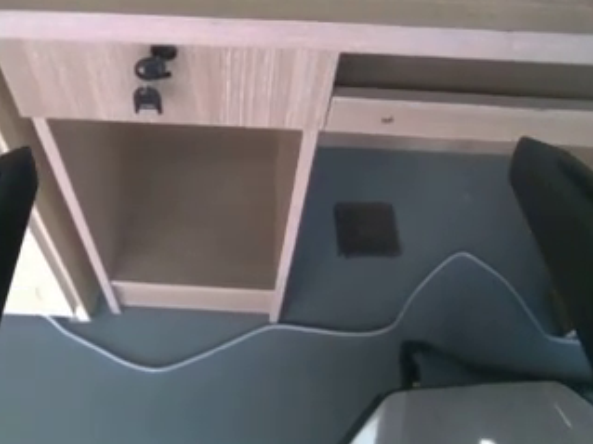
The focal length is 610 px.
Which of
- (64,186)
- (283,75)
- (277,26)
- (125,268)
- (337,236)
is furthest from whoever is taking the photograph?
(337,236)

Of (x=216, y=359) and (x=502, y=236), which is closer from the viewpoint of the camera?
(x=216, y=359)

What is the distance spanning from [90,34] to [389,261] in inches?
31.79

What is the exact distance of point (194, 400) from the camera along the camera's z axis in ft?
3.248

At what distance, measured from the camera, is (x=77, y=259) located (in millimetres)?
877

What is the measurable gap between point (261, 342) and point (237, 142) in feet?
1.162

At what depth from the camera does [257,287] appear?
973 mm

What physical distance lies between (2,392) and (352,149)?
0.787 meters

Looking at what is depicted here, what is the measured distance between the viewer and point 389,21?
0.456 metres

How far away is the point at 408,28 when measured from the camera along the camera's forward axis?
1.497 ft

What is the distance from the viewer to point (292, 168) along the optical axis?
717 millimetres

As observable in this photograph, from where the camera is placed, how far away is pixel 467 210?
1223 mm

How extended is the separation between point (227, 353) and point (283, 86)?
2.032 ft

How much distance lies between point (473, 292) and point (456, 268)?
51 millimetres

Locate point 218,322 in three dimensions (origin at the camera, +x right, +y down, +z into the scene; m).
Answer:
(-0.138, 0.174, 1.060)

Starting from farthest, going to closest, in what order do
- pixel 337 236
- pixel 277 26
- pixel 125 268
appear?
1. pixel 337 236
2. pixel 125 268
3. pixel 277 26

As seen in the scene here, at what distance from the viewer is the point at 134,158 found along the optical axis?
3.358ft

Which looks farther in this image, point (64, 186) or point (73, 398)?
point (73, 398)

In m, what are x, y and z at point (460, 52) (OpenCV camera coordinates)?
(0.121, -0.127, 0.476)

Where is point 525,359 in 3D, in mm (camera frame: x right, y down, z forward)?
(375, 229, 1097)

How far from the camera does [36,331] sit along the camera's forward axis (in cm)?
101.5

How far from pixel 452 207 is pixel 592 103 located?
0.651 metres
